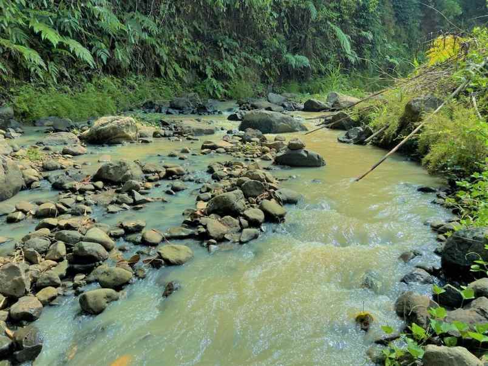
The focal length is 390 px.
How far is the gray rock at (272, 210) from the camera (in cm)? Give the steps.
Opposite edges: (261, 201), (283, 219)
Real size: about 28.5 cm
Size in the image = sqrt((283 - 261)^2 + (219 - 201)^2) = 28 px
Distance = focal length * real size / size in the image = 390 * 28.5 / 28 = 397.0 cm
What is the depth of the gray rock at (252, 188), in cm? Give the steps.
Opposite edges: (240, 188), (265, 188)
Real size: about 26.9 cm
Size in the image = 265 - 240 = 25 px
Distance = focal length * real size / size in the image = 390 * 26.9 / 25 = 419.6 cm
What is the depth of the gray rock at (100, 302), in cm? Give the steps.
Opposite edges: (79, 305), (119, 296)
Real size: about 25.6 cm
Size in the image = sqrt((119 - 79)^2 + (305 - 296)^2) = 41 px
Distance = focal length * real size / size in the image = 390 * 25.6 / 41 = 243.5 cm
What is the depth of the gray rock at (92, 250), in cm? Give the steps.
Opposite edges: (73, 246), (108, 255)
Real size: about 27.2 cm
Size in the image = sqrt((108 - 73)^2 + (255 - 246)^2) = 36 px
Distance = focal length * real size / size in the image = 390 * 27.2 / 36 = 294.7 cm
